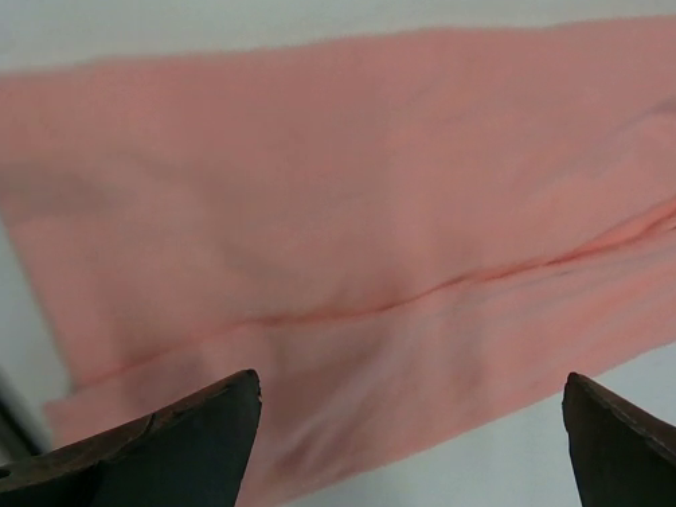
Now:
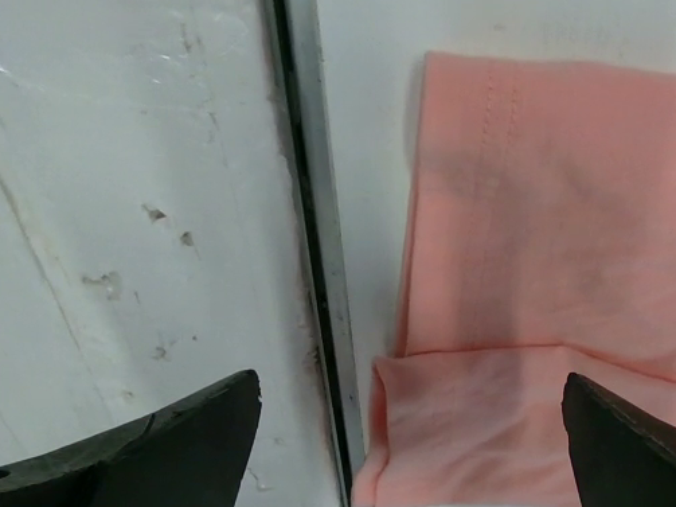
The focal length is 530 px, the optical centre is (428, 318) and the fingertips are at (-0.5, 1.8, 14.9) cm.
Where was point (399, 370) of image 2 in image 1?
[79, 404]
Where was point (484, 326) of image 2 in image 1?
[149, 335]
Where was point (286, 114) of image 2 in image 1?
out of view
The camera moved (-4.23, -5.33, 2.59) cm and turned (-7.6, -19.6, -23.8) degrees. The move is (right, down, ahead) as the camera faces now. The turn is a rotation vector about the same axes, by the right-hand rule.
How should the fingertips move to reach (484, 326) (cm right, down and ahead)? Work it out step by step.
In image 1: (149, 335)
Lens distortion: small
Corrected for the turn = (149, 335) rotated by (7.6, 19.6, 23.8) degrees = (374, 199)
Parallax in y = 199 − 326 = -127 px
Pixels from centre = 199 − 318 = -119 px
Depth = (focal length × move down − pixels from centre × move ahead) / parallax = (530 × (-5.33) − (-119) × 2.59) / (-127) = (-2824.9 − (-308.21)) / (-127) = -2516.69 / (-127) = 19.8 cm
Right of the camera = (x − centre x) × depth / focal length = (484 − 428) × 19.8 / 530 = 2.1 cm
Down from the camera = (y − centre y) × depth / focal length = (326 − 318) × 19.8 / 530 = 0.3 cm
From the fingertips = (right, down, depth) − fingertips = (2.1, 0.3, 19.8) − (-0.5, 1.8, 14.9) = (2.6, -1.5, 4.9) cm
Between the fingers? no
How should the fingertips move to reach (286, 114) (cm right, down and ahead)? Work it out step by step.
In image 1: out of view, so can't triangulate
Estimated depth ≈ 15.4 cm
Right of the camera = (x − centre x) × depth / focal length = (286 − 428) × 15.4 / 530 = -4.1 cm
Down from the camera = (y − centre y) × depth / focal length = (114 − 318) × 15.4 / 530 = -5.9 cm
From the fingertips = (right, down, depth) − fingertips = (-4.1, -5.9, 15.4) − (-0.5, 1.8, 14.9) = (-3.6, -7.7, 0.5) cm
Between the fingers? no
